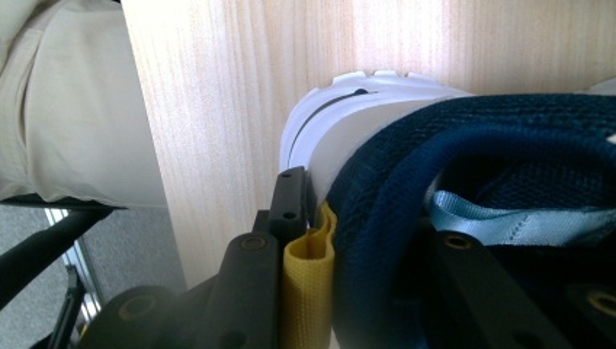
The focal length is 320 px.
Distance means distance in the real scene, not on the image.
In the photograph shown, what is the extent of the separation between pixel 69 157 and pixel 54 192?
56 mm

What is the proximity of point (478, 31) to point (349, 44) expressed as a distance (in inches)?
2.11

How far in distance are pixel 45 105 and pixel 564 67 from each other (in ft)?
1.097

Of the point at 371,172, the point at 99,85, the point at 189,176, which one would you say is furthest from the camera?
the point at 99,85

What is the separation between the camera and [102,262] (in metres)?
1.043

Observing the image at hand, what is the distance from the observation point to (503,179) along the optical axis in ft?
0.294

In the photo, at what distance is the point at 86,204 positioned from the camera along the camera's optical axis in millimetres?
378

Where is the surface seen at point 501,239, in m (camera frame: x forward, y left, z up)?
(0.094, -0.058, -0.020)

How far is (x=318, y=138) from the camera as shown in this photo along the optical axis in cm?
11.8

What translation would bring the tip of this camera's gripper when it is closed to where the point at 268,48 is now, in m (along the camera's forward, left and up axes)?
(0.033, 0.027, 0.064)

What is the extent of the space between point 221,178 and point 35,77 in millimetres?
200

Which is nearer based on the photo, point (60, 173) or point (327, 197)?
point (327, 197)

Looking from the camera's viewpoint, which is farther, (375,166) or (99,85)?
(99,85)

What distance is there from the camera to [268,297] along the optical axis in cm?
5.6

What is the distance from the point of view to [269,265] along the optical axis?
6.4 centimetres

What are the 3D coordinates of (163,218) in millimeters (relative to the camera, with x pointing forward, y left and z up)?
(939, 430, -134)

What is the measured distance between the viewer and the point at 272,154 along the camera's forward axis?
0.161m

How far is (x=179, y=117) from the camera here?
0.162m

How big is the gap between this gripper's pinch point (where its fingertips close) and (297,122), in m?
0.045

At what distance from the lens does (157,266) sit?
1.005 metres

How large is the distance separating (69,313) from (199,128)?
51.58 inches

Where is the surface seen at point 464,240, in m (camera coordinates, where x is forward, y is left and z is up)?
(0.072, -0.036, -0.015)

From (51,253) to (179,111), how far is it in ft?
1.182

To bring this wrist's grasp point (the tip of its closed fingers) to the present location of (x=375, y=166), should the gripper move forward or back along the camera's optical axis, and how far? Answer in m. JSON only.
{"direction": "back", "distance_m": 0.037}

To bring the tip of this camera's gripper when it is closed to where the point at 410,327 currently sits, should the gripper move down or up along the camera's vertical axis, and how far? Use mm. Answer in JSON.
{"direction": "down", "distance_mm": 30}

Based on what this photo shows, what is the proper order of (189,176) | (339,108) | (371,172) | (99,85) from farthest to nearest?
(99,85) > (189,176) > (339,108) > (371,172)

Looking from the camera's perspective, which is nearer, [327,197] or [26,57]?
[327,197]
